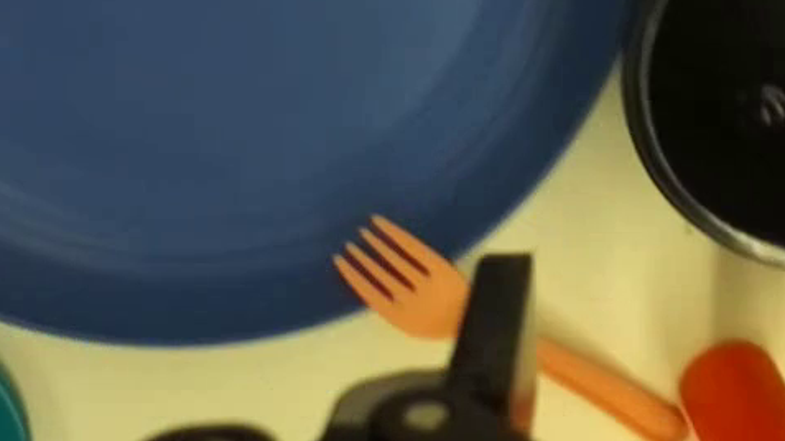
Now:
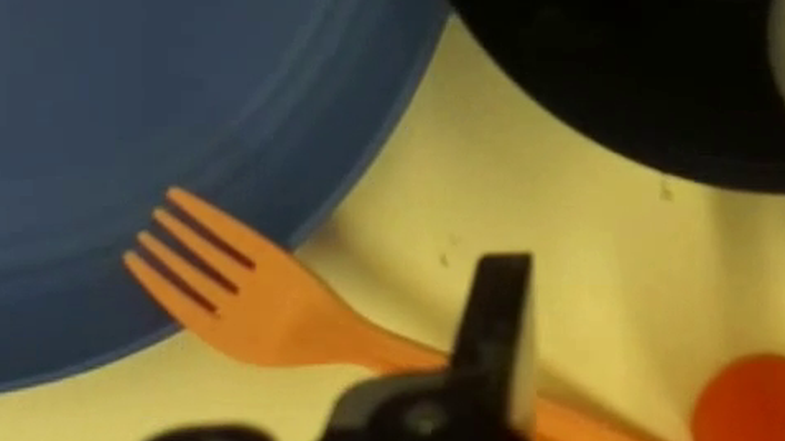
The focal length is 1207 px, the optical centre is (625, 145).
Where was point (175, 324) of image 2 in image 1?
[363, 307]
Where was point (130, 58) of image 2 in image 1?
[329, 105]
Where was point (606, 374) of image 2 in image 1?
[626, 346]
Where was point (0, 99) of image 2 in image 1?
[228, 125]
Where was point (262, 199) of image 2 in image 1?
[425, 218]
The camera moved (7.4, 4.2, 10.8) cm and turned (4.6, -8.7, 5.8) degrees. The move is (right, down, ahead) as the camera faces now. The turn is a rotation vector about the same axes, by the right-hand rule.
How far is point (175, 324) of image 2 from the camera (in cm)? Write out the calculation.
In image 1: (363, 307)
Lens distortion: small
With the camera's turn undone = (363, 307) rotated by (-4.6, 8.7, -5.8) degrees = (570, 419)
Parallax in x = 570 - 175 = 395 px
Pixels from centre = 570 - 625 = -55 px
Depth = (focal length * move right - pixels from centre * move ahead) / parallax = (1207 * 7.4 - (-55) * 10.8) / 395 = (8931.8 - (-594)) / 395 = 9525.8 / 395 = 24.1 cm
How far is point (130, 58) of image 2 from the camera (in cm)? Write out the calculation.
In image 1: (329, 105)
Lens distortion: small
With the camera's turn undone = (329, 105) rotated by (-4.6, 8.7, -5.8) degrees = (520, 222)
Parallax in x = 520 - 130 = 390 px
Pixels from centre = 520 - 625 = -105 px
Depth = (focal length * move right - pixels from centre * move ahead) / parallax = (1207 * 7.4 - (-105) * 10.8) / 390 = (8931.8 - (-1134)) / 390 = 10065.8 / 390 = 25.8 cm
